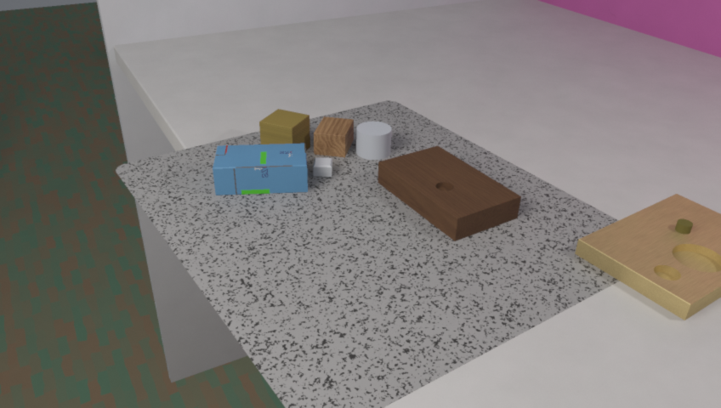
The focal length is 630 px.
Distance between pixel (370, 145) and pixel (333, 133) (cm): 4.3cm
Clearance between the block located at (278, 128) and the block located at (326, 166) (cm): 2.9cm
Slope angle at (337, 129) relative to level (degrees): 0 degrees
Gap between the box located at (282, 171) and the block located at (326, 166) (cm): 0.7cm
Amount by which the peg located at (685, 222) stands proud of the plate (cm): 0.8cm
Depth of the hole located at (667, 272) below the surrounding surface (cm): 0.7cm
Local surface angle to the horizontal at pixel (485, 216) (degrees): 90 degrees
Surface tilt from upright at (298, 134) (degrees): 0 degrees
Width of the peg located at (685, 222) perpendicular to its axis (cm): 1.3cm
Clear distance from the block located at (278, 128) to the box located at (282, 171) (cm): 1.8cm
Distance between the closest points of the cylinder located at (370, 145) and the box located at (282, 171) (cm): 6.7cm
